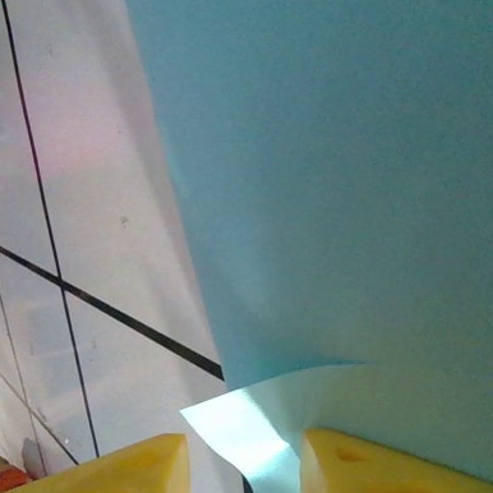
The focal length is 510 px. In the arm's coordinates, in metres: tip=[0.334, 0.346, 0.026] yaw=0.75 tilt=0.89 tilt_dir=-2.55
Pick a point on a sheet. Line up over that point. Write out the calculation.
Sheet: pixel (399, 152)
Where the gripper would land: (276, 439)
Offset right in the image ≈ 0.021 m
Offset up in the image ≈ 0.056 m
Image right, in the arm's axes = (cos(yaw), sin(yaw)) = (cos(0.75), sin(0.75)) = (0.732, 0.682)
Image up, in the arm's axes = (-sin(yaw), cos(yaw)) = (-0.682, 0.732)
Move = offset right × image right + offset up × image up = 0.021 × (0.732, 0.682) + 0.056 × (-0.682, 0.732) = (-0.023, 0.055) m
Goal = tip + move = (0.334, 0.346) + (-0.023, 0.055) = (0.311, 0.401) m
Length of the move = √((-0.023)² + 0.055²) = 0.060 m
Lined up already (within 0.02 m)? 0.060 ≥ 0.02, so no
